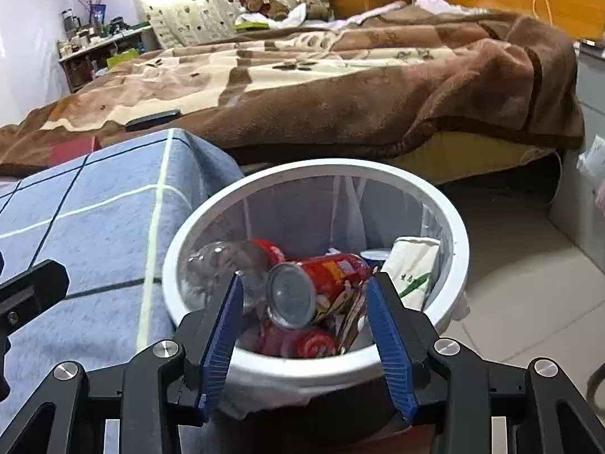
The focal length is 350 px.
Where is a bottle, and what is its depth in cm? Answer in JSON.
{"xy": [251, 259], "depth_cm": 25.4}
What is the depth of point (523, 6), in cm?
106.5
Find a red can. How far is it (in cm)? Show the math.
Location: (310, 289)
Endpoints: (313, 258), (324, 317)
Size in the image = sqrt((324 - 313)^2 + (317 - 258)^2) = 60 px
True size ≈ 4.5 cm
Distance from the camera = focal length * true size / size in the image = 350 * 4.5 / 60 = 26.2 cm
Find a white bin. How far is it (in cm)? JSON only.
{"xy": [301, 205], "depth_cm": 36.8}
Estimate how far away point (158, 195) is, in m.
0.358
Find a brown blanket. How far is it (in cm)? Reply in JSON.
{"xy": [369, 91], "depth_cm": 69.9}
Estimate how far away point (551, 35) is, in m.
0.685
